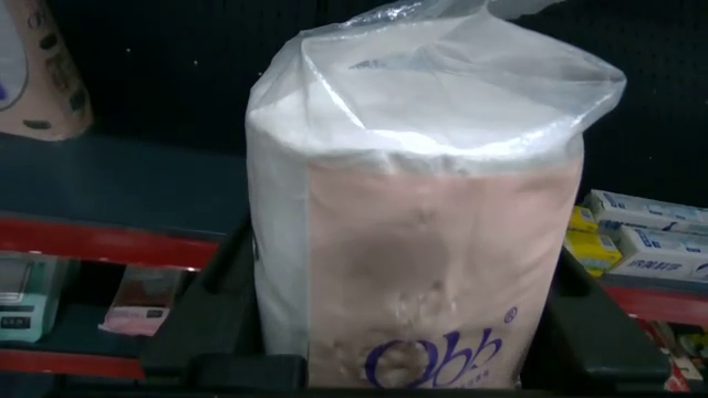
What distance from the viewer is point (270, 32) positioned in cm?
55.3

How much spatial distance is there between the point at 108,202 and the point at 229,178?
137 millimetres

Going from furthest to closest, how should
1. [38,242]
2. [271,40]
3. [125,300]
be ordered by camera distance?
[125,300], [271,40], [38,242]

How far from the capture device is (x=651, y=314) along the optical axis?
1.543ft

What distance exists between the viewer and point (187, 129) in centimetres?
53.5

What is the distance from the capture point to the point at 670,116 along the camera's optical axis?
2.036 ft

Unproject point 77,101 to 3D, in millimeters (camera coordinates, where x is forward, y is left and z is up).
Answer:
(468, 344, 125)

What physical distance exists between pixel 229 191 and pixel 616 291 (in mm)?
497

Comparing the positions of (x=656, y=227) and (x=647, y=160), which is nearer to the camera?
(x=656, y=227)

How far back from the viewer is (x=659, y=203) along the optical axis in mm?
500

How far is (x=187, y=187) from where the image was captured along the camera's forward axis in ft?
1.51

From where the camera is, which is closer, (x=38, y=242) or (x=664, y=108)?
(x=38, y=242)

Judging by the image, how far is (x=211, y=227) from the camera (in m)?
0.42

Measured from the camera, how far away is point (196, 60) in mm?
561

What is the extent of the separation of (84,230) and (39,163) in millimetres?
130

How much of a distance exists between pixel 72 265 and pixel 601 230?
3.061 feet

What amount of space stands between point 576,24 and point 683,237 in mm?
335

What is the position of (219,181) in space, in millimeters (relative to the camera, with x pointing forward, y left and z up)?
(475, 166, 22)

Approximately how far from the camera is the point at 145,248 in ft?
1.34

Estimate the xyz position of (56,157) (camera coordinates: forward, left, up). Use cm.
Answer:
(46.0, 36.4, 5.2)

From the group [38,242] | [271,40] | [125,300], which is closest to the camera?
[38,242]

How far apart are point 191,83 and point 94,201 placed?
0.24 m
